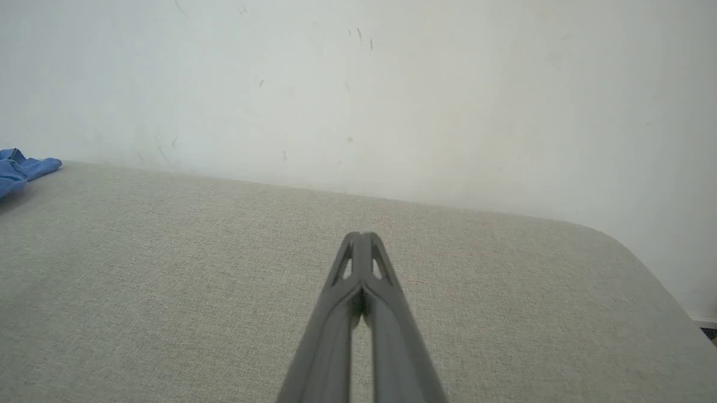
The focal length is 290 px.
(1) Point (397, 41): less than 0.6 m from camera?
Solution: Yes
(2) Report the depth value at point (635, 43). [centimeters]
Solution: 37.3 cm
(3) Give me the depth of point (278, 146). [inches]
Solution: 21.8 in
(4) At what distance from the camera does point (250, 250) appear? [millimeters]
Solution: 310 mm
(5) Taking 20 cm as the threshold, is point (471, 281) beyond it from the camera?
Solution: Yes
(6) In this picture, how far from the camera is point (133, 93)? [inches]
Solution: 21.2 in
